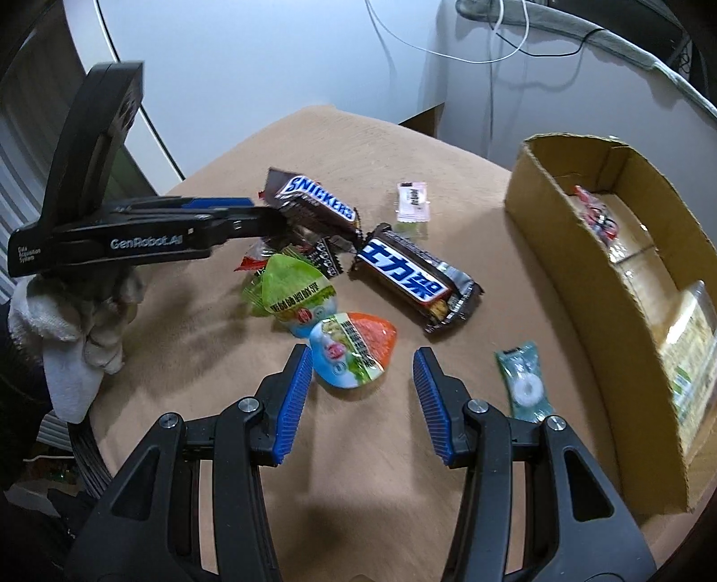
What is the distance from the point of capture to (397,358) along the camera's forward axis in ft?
0.478

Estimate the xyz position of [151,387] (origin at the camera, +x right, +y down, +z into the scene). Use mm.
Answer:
(-154, 77, 149)

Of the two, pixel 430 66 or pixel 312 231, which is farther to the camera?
pixel 430 66

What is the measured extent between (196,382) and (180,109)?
31.3 cm

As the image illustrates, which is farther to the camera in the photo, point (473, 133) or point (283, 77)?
point (473, 133)

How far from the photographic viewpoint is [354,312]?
16.4cm

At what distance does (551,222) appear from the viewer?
13.0cm

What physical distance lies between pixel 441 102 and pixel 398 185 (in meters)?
0.565

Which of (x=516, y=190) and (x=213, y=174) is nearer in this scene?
(x=516, y=190)

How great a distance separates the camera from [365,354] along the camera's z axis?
5.22 inches

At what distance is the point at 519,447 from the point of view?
6.1 cm

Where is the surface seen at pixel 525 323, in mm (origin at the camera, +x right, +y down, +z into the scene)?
(99, 25, 143)

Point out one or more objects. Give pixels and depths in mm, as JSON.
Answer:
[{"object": "mint packet", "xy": [524, 384], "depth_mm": 121}, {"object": "tan fleece cover", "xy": [188, 358], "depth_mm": 159}, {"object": "cardboard box", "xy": [596, 286], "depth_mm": 102}, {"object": "white sachet", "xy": [412, 201], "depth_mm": 185}, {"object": "orange-topped jelly cup", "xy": [353, 349], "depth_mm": 133}, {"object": "green-topped cup", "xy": [291, 286], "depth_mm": 146}]

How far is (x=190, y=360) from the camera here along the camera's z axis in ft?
0.517

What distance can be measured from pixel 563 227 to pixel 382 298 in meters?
0.116

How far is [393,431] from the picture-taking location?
12.5 centimetres

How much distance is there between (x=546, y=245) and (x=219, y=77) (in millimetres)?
392

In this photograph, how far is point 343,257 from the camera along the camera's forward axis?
7.33 inches
